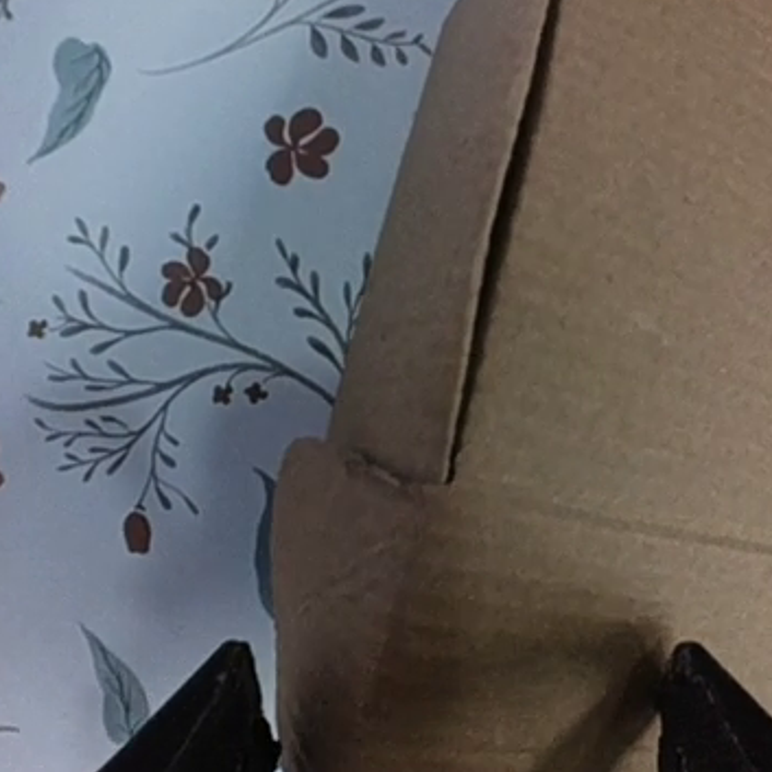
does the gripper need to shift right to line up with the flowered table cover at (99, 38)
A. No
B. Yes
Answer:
A
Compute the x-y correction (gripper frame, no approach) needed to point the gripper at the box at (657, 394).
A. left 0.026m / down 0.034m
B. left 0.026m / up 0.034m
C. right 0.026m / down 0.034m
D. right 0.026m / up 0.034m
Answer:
D
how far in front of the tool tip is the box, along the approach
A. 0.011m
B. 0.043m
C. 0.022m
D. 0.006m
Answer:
C
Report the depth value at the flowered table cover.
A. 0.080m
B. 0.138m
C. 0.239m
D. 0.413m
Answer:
B
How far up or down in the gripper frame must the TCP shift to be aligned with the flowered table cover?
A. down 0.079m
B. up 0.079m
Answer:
B
